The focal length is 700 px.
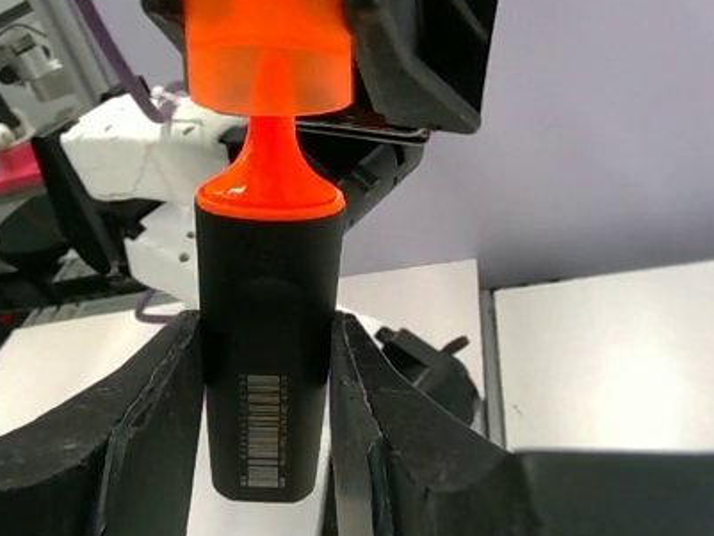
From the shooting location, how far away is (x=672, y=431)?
52.9cm

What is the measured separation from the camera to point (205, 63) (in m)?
0.105

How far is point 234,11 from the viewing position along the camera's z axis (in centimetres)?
10.0

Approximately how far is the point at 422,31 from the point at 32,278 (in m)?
1.688

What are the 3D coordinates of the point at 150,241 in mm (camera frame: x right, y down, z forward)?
(-141, -18, 468)

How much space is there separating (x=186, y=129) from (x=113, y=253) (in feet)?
0.511

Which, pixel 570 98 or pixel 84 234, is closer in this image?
pixel 84 234

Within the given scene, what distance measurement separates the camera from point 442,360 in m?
0.440

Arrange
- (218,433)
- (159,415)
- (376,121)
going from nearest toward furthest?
(159,415) → (218,433) → (376,121)

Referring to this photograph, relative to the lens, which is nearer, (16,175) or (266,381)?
(266,381)

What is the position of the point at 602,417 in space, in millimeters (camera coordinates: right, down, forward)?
(186, 113, 554)

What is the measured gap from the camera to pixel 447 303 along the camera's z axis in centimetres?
69.9

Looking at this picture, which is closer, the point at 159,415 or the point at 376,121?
the point at 159,415

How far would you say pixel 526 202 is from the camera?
695 mm

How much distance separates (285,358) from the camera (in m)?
0.135

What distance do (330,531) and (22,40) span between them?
0.633 meters

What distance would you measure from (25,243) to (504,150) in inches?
49.85

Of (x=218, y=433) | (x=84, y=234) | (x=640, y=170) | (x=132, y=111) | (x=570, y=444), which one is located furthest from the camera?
(x=640, y=170)

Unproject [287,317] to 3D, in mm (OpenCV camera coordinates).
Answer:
(-13, 9, 131)

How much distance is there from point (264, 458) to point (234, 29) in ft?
0.290

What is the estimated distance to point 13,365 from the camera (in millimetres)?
815

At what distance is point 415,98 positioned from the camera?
0.142 meters

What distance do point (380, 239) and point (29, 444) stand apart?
0.670 metres
